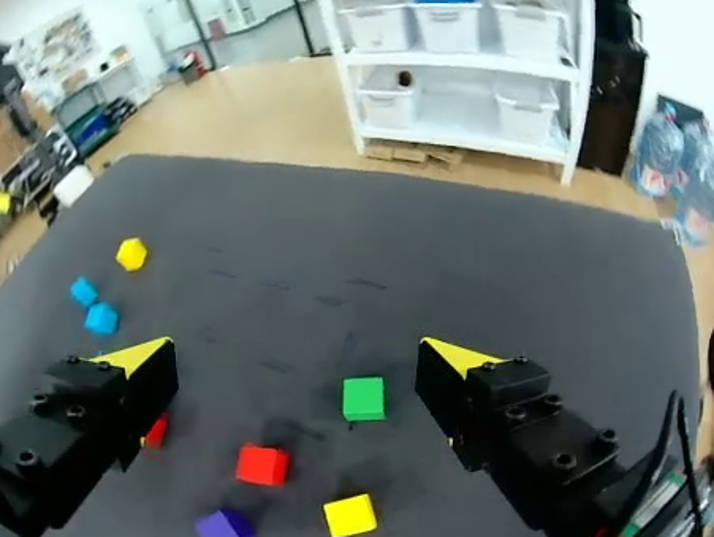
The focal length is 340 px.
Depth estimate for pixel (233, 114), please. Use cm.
Approximately 235.3 cm
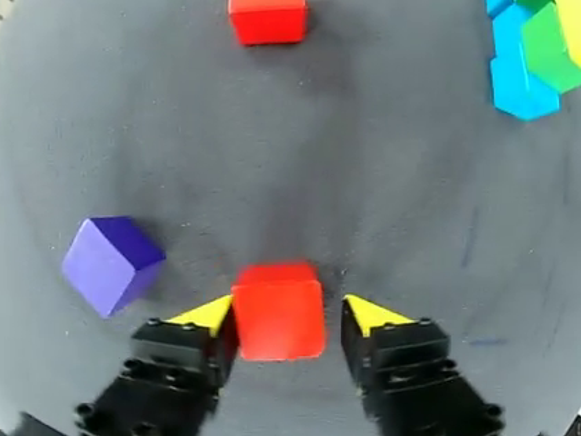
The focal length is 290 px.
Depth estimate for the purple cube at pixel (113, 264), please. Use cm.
Approximately 9.3 cm
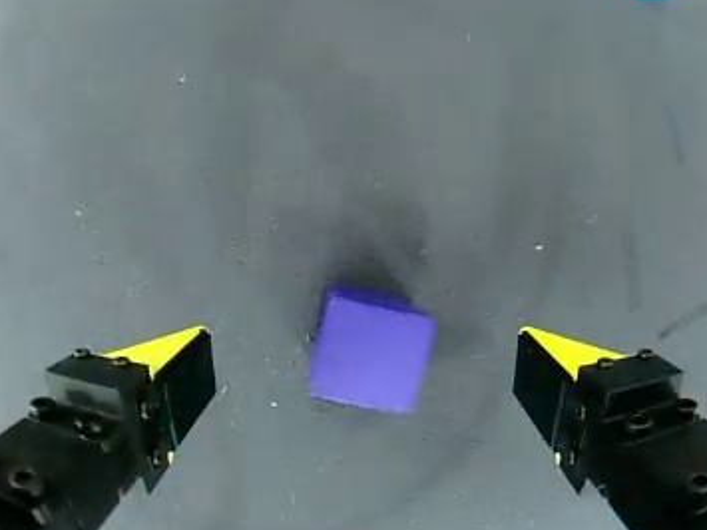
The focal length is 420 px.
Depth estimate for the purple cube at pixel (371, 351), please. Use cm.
Approximately 11.1 cm
